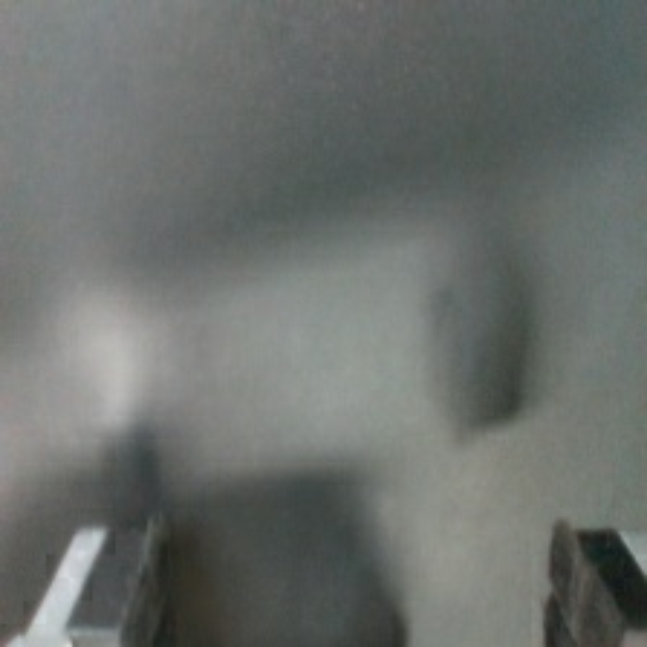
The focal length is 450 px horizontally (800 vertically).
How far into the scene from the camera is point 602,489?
107 millimetres

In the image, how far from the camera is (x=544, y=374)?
9.6 cm

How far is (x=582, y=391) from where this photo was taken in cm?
9.9

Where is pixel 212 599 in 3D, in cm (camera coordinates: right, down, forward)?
(-2.4, 3.3, 9.5)

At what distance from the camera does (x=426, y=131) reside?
0.260 ft

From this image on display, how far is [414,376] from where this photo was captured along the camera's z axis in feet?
0.297

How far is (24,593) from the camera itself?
0.285 feet

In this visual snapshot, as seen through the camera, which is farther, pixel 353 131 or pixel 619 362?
pixel 619 362

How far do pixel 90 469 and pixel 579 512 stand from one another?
0.105 m

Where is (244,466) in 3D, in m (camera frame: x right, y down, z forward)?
(-0.016, 0.016, 0.088)

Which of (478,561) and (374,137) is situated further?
(478,561)

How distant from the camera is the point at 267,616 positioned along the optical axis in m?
0.098

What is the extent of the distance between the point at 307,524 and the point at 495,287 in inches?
1.82

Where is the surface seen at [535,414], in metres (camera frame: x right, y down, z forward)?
(0.044, 0.012, 0.098)

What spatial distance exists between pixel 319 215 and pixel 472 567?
6.0 cm

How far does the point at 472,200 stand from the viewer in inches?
3.30

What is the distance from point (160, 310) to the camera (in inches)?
3.09

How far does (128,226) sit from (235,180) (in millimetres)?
18

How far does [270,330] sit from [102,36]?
1.45 inches
